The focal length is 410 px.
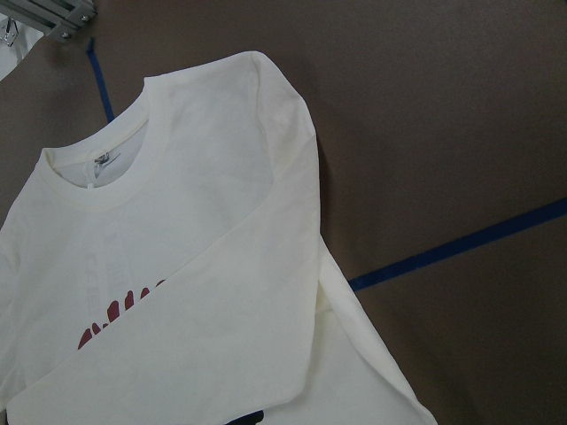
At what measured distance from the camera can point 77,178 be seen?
1.517 ft

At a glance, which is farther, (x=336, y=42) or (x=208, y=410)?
(x=208, y=410)

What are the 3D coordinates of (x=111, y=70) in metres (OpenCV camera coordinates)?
(-0.190, -0.155, 0.449)

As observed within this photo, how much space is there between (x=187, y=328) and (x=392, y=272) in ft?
0.648

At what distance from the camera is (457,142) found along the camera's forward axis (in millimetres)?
294

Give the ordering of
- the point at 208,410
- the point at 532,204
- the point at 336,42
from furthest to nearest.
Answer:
the point at 208,410, the point at 336,42, the point at 532,204

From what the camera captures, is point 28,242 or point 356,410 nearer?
point 356,410

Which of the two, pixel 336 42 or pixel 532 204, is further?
pixel 336 42

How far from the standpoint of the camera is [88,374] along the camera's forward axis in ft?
1.423

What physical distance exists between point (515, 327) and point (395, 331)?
7.9 centimetres

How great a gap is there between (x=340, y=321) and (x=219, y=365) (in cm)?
12.6

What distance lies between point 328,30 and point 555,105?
0.180 metres

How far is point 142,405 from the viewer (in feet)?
1.313

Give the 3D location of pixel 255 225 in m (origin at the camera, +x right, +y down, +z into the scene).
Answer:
(-0.026, 0.012, 0.360)

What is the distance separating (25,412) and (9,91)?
0.393 meters

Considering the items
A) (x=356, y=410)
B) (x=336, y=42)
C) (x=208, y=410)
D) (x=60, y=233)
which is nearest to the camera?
(x=356, y=410)

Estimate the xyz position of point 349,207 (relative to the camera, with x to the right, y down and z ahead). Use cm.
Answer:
(5.2, -0.3, 32.6)

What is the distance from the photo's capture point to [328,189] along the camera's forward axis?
33.5cm

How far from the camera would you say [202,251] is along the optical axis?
384mm

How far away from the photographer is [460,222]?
0.952 ft

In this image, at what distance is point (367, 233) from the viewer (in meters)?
0.318

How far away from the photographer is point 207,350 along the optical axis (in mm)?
369

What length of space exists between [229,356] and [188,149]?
0.197 m
